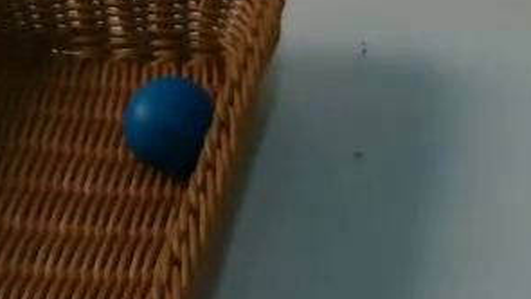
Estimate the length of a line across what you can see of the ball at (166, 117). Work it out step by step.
Physical size ≈ 4.5 cm
Endpoints: (149, 168), (182, 76)
Size in pixels = √((182 - 149)² + (168 - 76)²) = 98 px
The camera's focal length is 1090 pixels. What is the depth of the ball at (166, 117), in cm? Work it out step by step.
Distance from the camera = focal length × physical size / size in pixels = 1090 × 4.5 / 98 = 50.1 cm
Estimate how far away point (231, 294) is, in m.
0.486
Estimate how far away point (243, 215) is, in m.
0.517
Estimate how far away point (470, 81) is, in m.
0.571
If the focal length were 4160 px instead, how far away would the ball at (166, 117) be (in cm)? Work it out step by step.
Distance from the camera = focal length × physical size / size in pixels = 4160 × 4.5 / 98 = 191.0 cm
